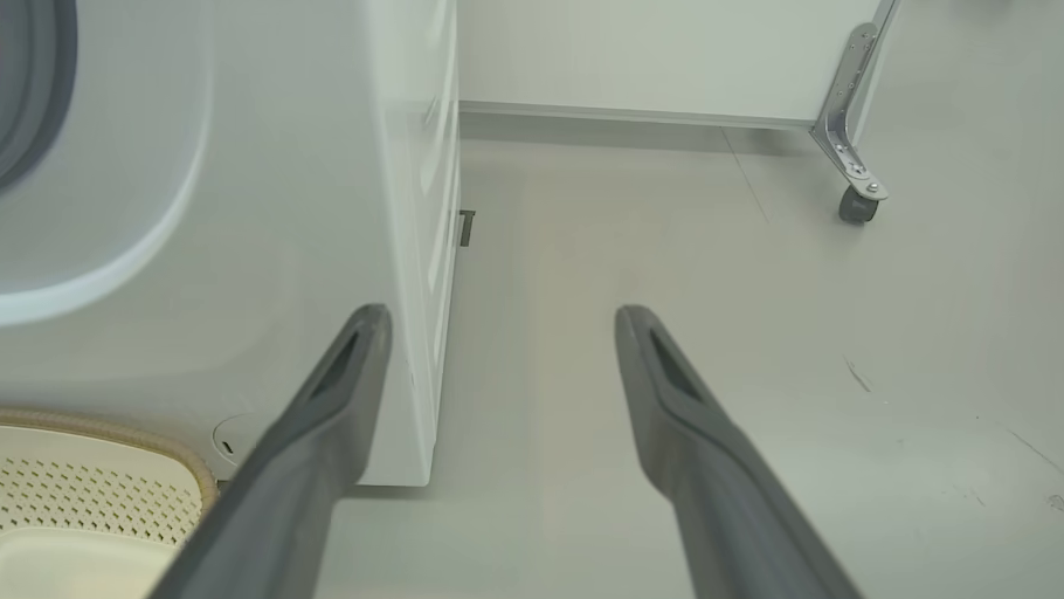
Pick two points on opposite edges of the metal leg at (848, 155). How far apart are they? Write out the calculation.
True size ≈ 24.1 cm
Endpoints: (843, 52), (852, 221)
Size in the image = √((852 - 843)² + (221 - 52)²) = 169 px
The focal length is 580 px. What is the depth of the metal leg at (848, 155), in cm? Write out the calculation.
Distance = focal length · true size / size in the image = 580 · 24.1 / 169 = 82.7 cm
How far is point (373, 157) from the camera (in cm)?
25.4
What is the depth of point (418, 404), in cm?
38.9
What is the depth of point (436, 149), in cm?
44.9
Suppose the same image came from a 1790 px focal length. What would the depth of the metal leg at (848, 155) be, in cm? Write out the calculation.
Distance = focal length · true size / size in the image = 1790 · 24.1 / 169 = 255.3 cm
